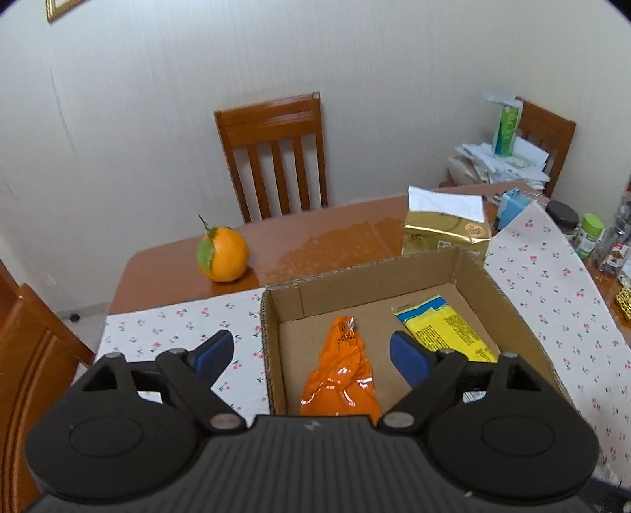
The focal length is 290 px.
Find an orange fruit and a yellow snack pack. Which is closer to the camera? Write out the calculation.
Orange fruit: at (222, 250), depth ≈ 40.4 cm
Yellow snack pack: at (437, 326), depth ≈ 30.8 cm
Depths: 30.8 < 40.4
Closer: yellow snack pack
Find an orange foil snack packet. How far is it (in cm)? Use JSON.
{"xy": [340, 387], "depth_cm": 26.5}
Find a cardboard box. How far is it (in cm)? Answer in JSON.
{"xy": [299, 310], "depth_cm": 34.8}
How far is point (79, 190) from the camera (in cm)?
98.5
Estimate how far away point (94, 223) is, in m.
1.107
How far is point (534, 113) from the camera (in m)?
0.945
